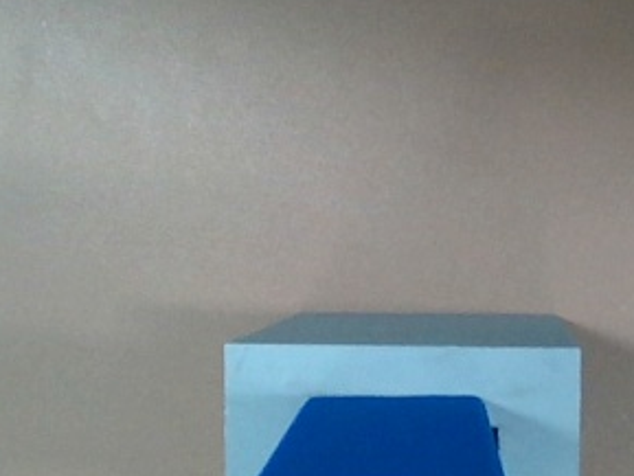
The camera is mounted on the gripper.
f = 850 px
- how far the spot at pixel (25, 42) from the spot at pixel (468, 446)
(in cm) Answer in JSON.
- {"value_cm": 22.8}
- distance the spot at pixel (626, 363) and the spot at pixel (518, 387)
(in cm) Answer in JSON.
- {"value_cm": 8.8}
- the camera and the spot at pixel (25, 42) less than 14cm apart? Answer in JSON.
- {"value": false}
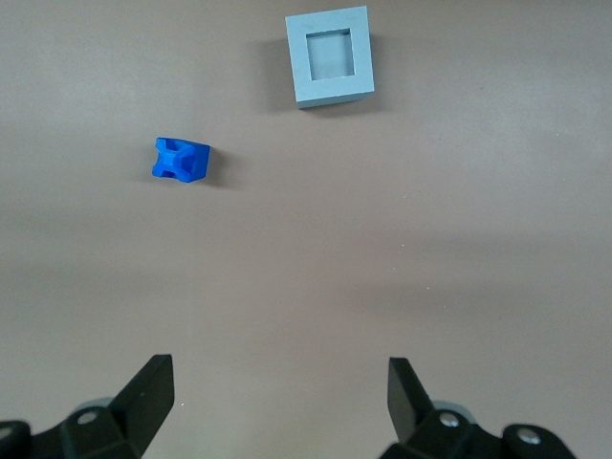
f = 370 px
- how far the spot at pixel (338, 130) from the spot at pixel (567, 225)
(in cm) Answer in JSON.
- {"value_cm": 36.1}
- distance the spot at pixel (275, 387) and the spot at pixel (296, 327)
(in cm) Answer in JSON.
- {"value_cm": 10.8}
- the camera and the spot at pixel (490, 16) less than 120cm apart? Answer in JSON.
- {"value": true}
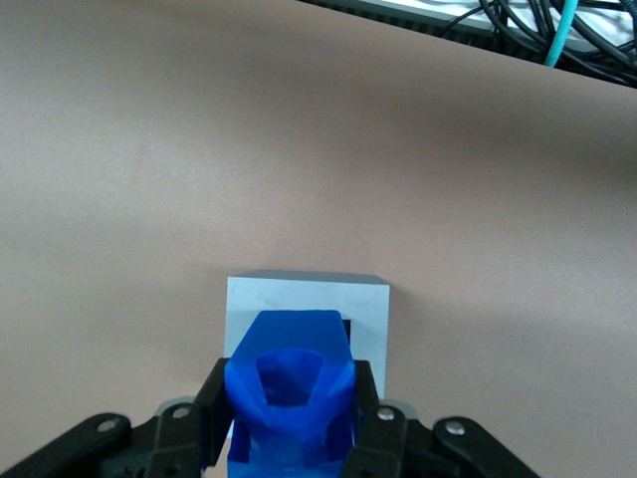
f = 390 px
- how far the spot at pixel (195, 20) from the spot at pixel (208, 415)
(in cm) Answer in JSON.
- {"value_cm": 29.9}
- distance the spot at pixel (100, 457) and the spot at pixel (346, 131)
(in cm) Answer in JSON.
- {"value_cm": 25.2}
- the camera and the spot at pixel (208, 415) less than 19cm apart? Answer in JSON.
- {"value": true}
